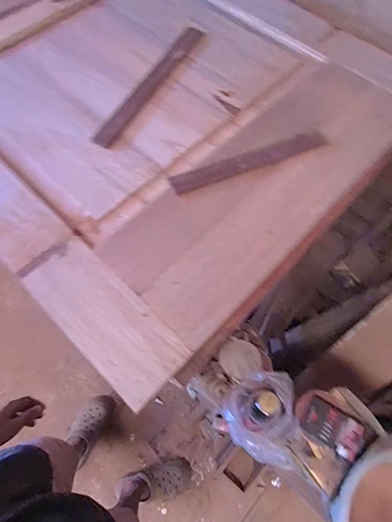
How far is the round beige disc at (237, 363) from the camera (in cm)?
67.9
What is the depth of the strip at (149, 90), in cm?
65.4
